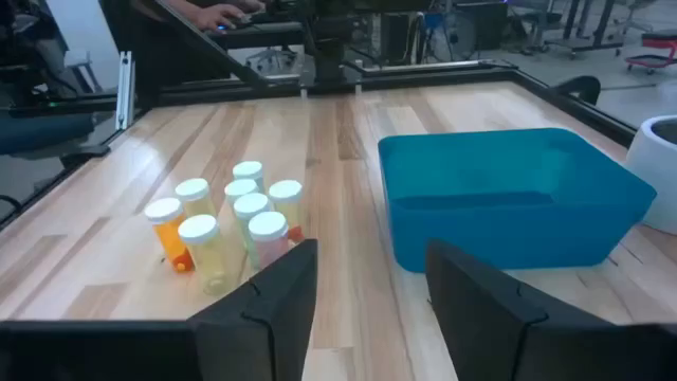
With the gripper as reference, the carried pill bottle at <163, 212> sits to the left.
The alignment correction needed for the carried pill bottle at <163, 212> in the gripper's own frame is 14.7 cm to the left and 5.0 cm down.
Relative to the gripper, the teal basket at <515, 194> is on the right.
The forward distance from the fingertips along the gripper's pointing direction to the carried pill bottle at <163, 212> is 14.4 cm.
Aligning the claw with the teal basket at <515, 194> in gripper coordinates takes 17.1 cm to the right and 7.2 cm down.
